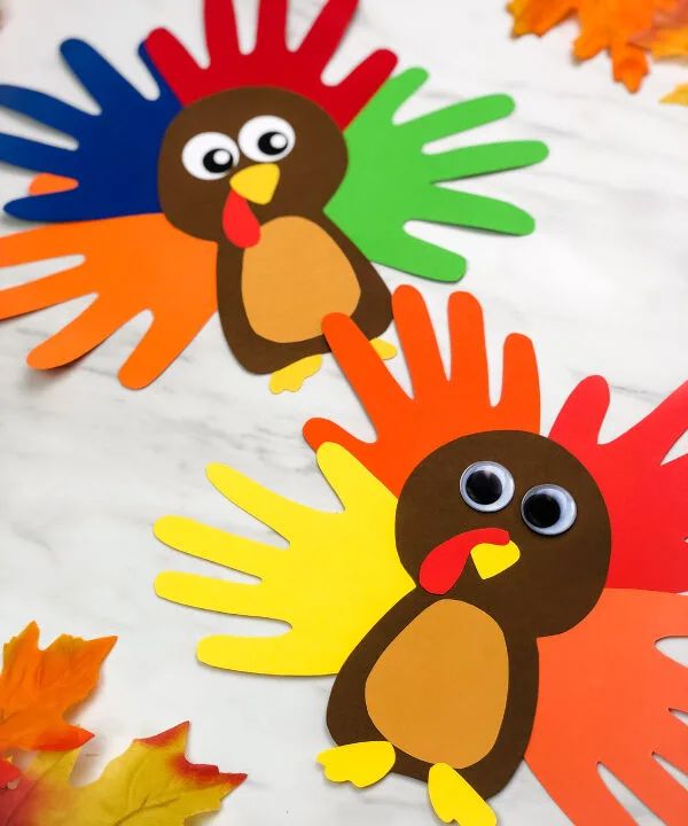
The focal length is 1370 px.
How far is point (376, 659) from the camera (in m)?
0.540
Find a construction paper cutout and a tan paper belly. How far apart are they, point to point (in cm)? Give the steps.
Construction paper cutout: at (471, 618), depth ≈ 54.5 cm
Tan paper belly: at (442, 685), depth ≈ 53.2 cm
Offset across the image ≈ 2.7 cm
Depth offset = 54.5 - 53.2 = 1.3 cm
Distance = √(offset across the image² + depth offset²) = √(2.7² + 1.3²) = 3.0 cm
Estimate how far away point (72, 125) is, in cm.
69.6
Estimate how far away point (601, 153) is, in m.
0.678
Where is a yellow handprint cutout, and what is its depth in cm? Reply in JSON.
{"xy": [297, 575], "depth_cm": 56.0}
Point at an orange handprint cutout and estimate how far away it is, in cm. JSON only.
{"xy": [430, 388], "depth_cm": 59.9}
